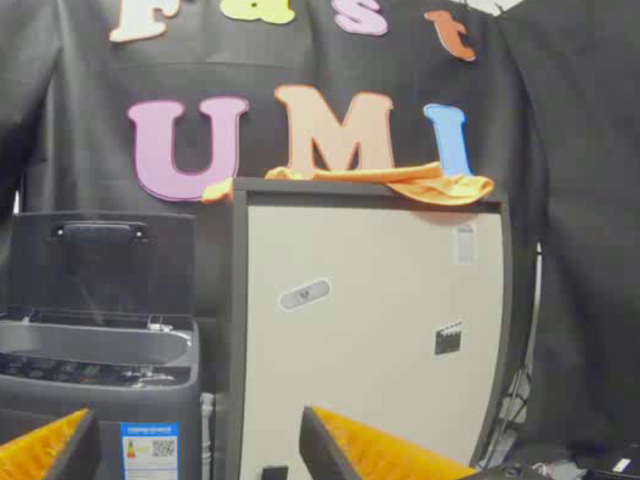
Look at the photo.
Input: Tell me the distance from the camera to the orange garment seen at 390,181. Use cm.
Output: 44.3 cm.
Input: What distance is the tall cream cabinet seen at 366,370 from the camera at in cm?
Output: 41.8 cm.
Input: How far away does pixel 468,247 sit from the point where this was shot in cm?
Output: 47.7 cm.
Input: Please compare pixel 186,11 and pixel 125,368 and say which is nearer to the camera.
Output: Pixel 125,368.
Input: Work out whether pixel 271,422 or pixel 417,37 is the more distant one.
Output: Pixel 417,37.
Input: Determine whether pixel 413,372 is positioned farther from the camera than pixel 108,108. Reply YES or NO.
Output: NO.
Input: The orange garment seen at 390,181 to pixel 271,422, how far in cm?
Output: 32.5 cm.
